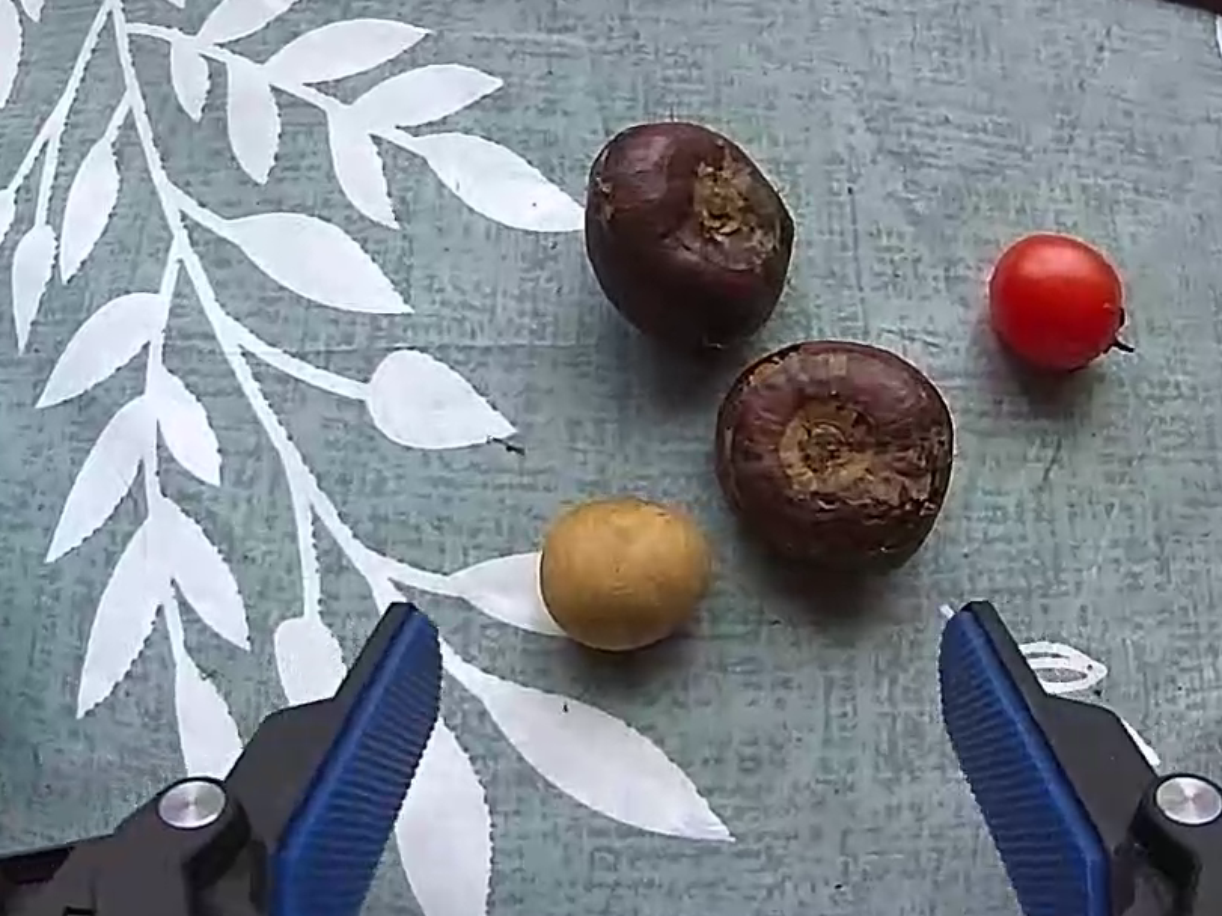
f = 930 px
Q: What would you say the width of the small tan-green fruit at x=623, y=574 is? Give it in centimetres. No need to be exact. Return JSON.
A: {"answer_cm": 3}
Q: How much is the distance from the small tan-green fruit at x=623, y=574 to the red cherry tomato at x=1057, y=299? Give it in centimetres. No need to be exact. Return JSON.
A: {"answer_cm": 10}
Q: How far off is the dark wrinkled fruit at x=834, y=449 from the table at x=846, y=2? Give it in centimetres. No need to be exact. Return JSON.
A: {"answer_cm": 12}
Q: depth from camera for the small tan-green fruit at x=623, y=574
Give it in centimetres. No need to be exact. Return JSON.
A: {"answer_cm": 14}
